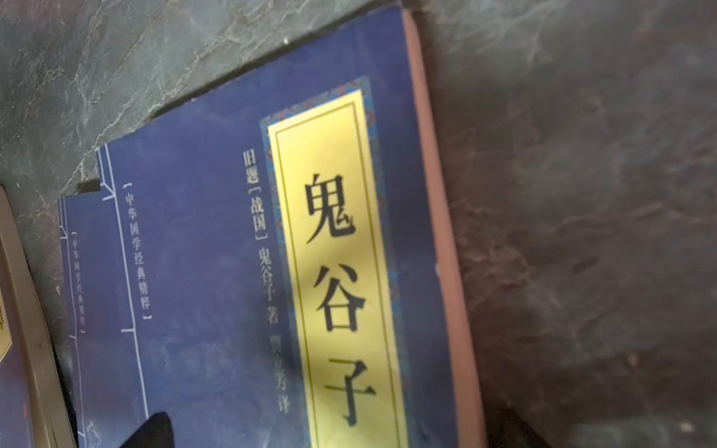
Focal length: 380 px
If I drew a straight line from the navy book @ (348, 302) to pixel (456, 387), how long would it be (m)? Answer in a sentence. That's roughly 0.029 metres.
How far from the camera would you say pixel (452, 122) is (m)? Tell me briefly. About 0.099 metres from the camera.
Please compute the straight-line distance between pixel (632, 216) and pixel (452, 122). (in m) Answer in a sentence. It comes to 0.042 metres.
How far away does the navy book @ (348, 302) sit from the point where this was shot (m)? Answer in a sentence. The navy book @ (348, 302) sits about 0.091 metres away.
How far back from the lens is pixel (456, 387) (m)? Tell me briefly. Estimated at 0.079 metres.
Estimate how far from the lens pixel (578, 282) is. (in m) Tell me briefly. Roughly 0.088 metres.
